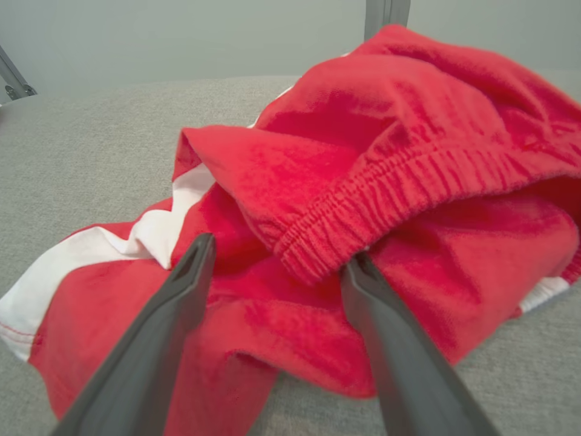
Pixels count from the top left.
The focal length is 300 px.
Find the depth of the surface at 227,154.
Approximately 11.3 cm.
How distant is the folded elastic waistband at 390,175 from the surface at 34,353?
Roughly 18.2 cm.
Is the separation between the folded elastic waistband at 390,175 and the camera under 14 cm? Write 1 for yes and 0 for no.
1
Can you tell how far the surface at 36,339 is from the camera?
About 13.4 cm.
